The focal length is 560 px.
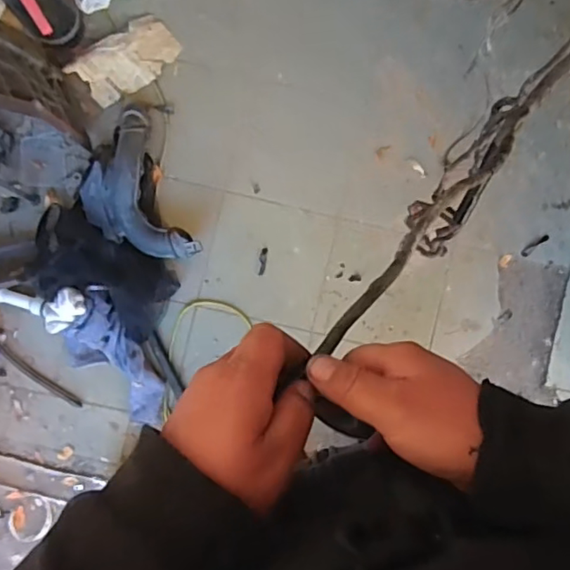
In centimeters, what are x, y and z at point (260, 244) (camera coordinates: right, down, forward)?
(-5.8, -9.6, 146.7)

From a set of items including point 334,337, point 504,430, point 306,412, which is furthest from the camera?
point 334,337

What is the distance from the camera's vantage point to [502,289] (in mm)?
1424

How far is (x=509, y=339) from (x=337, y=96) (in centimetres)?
77.3

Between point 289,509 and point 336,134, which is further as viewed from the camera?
point 336,134

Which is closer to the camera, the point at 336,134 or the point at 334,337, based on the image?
the point at 334,337

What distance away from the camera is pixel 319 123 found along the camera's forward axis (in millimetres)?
1524

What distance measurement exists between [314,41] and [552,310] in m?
0.94

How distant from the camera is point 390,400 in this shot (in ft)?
1.05

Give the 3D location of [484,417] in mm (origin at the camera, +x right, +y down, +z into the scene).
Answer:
(114, 75, 307)

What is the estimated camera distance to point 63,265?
1371 mm

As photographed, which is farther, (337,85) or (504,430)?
(337,85)

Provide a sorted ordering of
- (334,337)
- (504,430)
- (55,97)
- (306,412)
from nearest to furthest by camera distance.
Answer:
1. (504,430)
2. (306,412)
3. (334,337)
4. (55,97)

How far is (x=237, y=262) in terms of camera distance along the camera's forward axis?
57.27 inches

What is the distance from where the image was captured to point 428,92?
1480 millimetres

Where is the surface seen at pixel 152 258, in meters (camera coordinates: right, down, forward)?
(-0.325, -0.058, 1.442)

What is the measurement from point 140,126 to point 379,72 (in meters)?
0.62

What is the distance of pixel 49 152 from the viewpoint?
151.9cm

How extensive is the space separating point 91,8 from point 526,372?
1.44 metres

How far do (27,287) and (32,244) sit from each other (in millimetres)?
109

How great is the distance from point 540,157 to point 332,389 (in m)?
1.31

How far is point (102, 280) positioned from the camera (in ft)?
4.53

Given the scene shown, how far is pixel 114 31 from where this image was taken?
1571 mm
